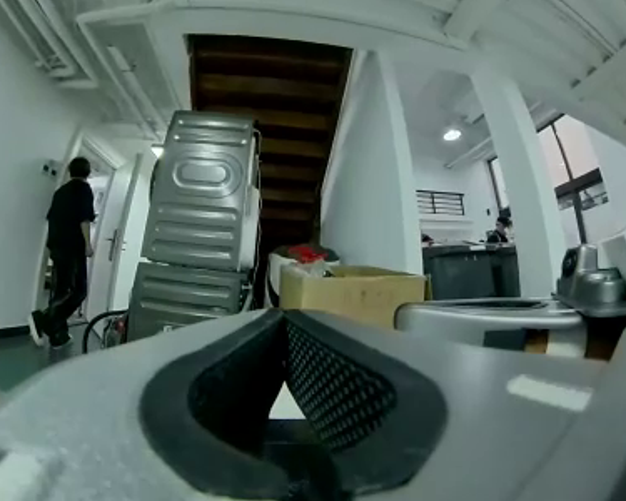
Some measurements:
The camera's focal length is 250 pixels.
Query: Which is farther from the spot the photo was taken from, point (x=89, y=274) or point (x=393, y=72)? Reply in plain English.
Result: I'd go with point (x=89, y=274).
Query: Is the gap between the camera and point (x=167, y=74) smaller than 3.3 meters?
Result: Yes
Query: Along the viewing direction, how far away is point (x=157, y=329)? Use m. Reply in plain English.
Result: I'd estimate 1.01 meters.
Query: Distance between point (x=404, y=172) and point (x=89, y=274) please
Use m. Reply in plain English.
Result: Around 3.33 meters, point to point.
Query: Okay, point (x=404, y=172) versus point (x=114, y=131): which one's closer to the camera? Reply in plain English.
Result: Point (x=404, y=172) is closer.
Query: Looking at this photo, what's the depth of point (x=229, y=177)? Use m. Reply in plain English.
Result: It's roughly 1.13 meters from the lens.
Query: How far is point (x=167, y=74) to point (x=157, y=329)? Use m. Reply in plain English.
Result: Just about 1.86 meters.
